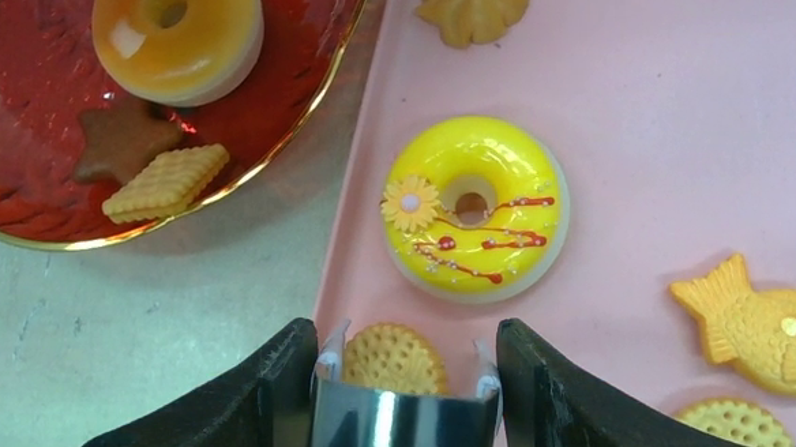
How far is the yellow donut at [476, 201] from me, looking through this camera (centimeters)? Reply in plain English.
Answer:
The yellow donut at [476, 201] sits about 21.4 cm away.
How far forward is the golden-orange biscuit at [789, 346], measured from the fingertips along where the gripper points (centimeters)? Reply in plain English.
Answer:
2.0 cm along the approach axis.
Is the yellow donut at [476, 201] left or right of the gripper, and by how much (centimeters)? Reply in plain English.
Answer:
Something like 2.4 cm to the right.
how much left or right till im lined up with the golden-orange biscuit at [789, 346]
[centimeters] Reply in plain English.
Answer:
Maybe 12.6 cm to the right.
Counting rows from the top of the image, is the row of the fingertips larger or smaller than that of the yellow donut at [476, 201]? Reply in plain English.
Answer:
The row number is larger for the fingertips.
